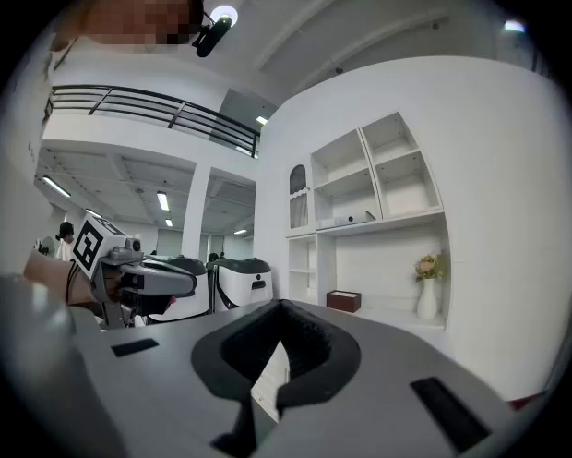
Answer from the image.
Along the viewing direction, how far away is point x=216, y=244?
Maybe 18.9 feet.
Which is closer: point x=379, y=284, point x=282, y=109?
I'd say point x=379, y=284.
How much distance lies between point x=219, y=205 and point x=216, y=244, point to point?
roughly 9.0 feet
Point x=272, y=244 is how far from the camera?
I'd estimate 5.4 feet.
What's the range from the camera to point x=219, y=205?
Point x=219, y=205 sits about 12.0 feet away.
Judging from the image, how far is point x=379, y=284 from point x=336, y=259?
1.2 feet or so.
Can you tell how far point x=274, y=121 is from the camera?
I'd say 7.2 feet.
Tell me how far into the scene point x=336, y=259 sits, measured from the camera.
Point x=336, y=259 sits about 3.3 feet away.
